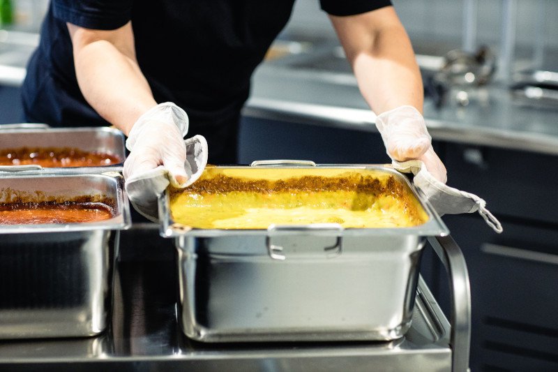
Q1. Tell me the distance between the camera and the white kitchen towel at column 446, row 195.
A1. 4.7ft

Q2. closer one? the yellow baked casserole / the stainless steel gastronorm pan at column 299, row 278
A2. The stainless steel gastronorm pan

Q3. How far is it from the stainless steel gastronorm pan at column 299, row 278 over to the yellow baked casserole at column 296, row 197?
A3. 0.7ft

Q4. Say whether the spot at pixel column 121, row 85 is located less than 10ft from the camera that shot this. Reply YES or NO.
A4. YES

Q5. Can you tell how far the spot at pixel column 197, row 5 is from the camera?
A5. 6.0ft

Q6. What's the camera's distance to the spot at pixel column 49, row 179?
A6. 4.9ft

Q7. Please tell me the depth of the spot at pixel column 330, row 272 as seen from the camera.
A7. 4.2ft

